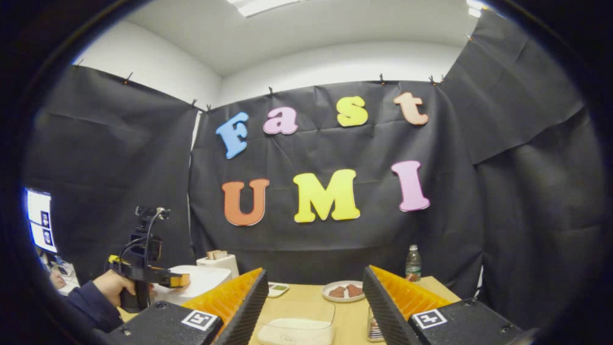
point (226, 234)–the rice box at pixel (295, 333) distance - 80.8 centimeters
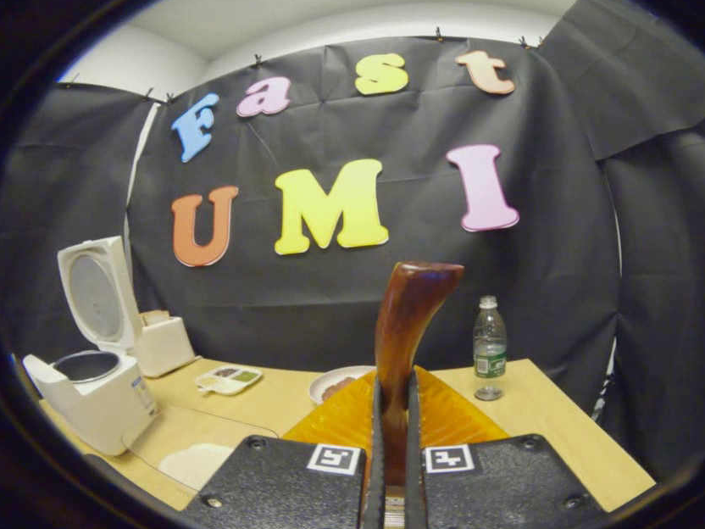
point (313, 142)–point (180, 376) distance - 94.7 centimeters
